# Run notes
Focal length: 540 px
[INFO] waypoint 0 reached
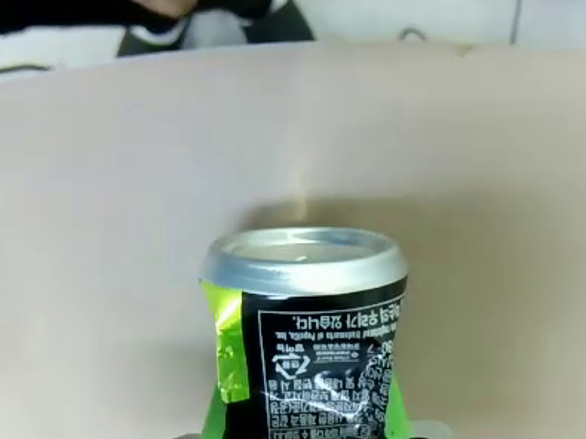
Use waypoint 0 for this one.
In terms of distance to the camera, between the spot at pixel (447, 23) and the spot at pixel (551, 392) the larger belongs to the spot at pixel (447, 23).
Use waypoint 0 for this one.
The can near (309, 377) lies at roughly 4.3 inches from the camera.
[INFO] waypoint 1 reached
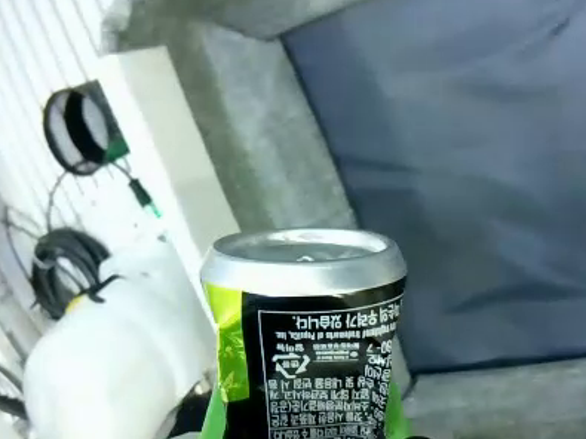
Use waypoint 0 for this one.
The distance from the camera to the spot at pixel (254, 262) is 4.3 inches.
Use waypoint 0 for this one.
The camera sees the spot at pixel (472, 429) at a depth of 6.5 inches.
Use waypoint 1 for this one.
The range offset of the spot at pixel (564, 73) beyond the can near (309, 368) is 4.3 inches.
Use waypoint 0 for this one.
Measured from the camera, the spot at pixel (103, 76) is 6.2 inches away.
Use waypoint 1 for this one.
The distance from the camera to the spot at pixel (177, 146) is 8.9 inches.
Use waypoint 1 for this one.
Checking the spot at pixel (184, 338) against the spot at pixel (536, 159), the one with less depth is the spot at pixel (536, 159).
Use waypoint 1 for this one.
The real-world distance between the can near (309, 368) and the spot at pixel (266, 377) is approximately 0.4 inches.
